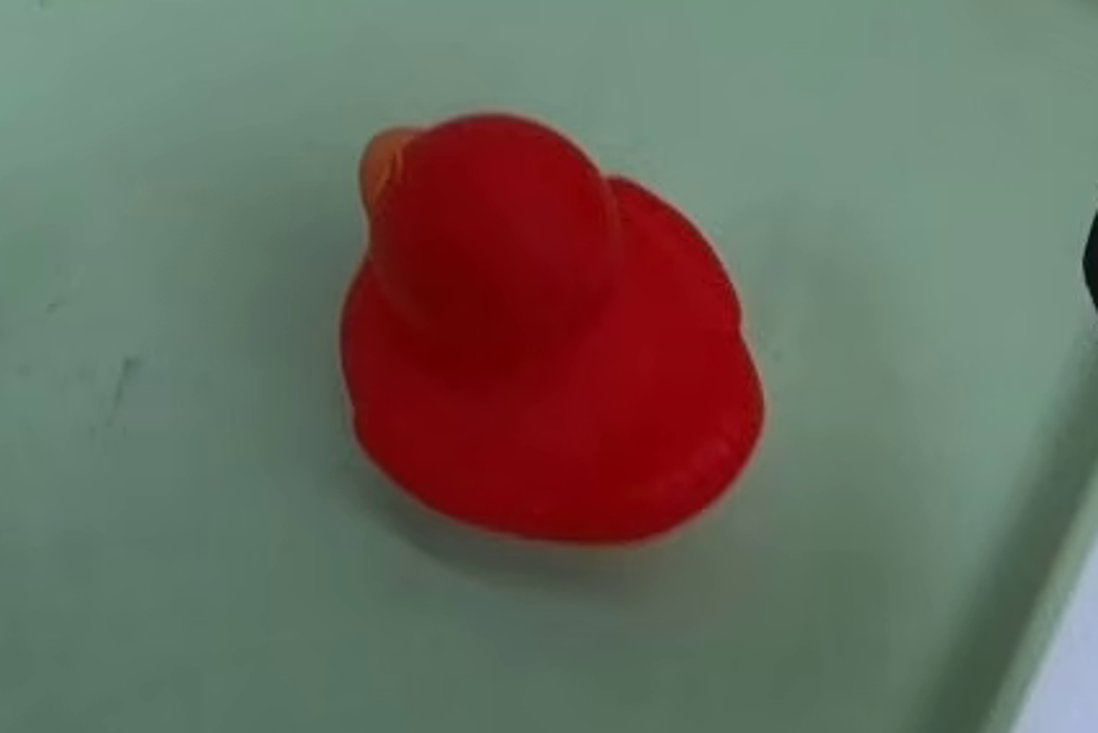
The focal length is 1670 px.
the red rubber duck physical width (mm) = 46
distance from camera to the red rubber duck (mm) = 178
